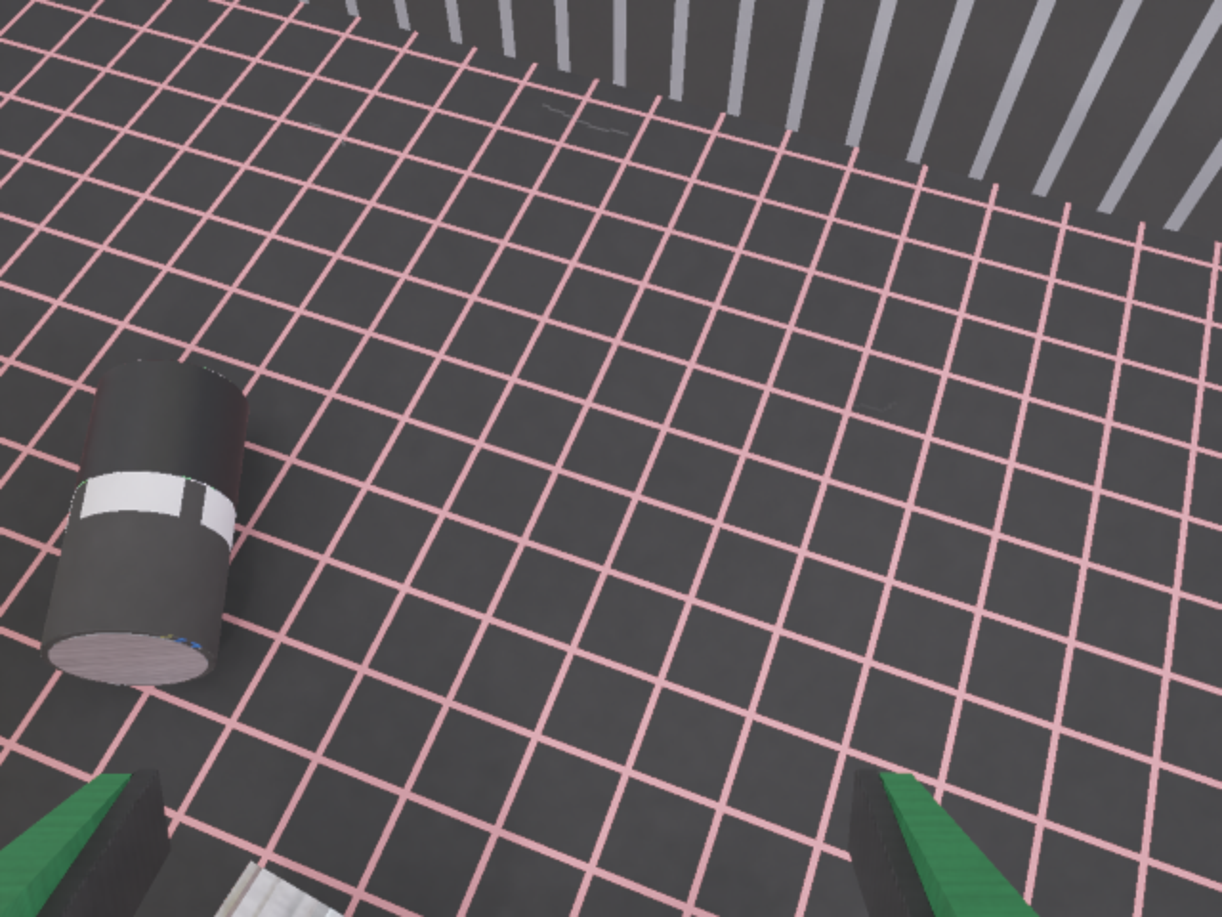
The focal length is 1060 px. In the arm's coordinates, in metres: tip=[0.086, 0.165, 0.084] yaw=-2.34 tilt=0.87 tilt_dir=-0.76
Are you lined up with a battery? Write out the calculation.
Battery: pixel (149, 528)
Where the gripper would land if lowered straight down: (542, 898)
Offset right in the picture ≈ -0.062 m
Offset up in the picture ≈ 0.051 m
Picture right, in the arm's axes = (cos(yaw), sin(yaw)) = (cos(-2.34), sin(-2.34)) = (-0.696, -0.718)
Picture up, in the arm's axes = (-sin(yaw), cos(yaw)) = (0.718, -0.696)
Move = offset right × picture right + offset up × picture up = -0.062 × (-0.696, -0.718) + 0.051 × (0.718, -0.696) = (0.080, 0.009) m
New position = tip + move = (0.086, 0.165) + (0.080, 0.009) = (0.166, 0.174) m
Length of the move = √(0.080² + 0.009²) = 0.081 m
Lined up (within 0.02 m)? 0.081 ≥ 0.02, so no
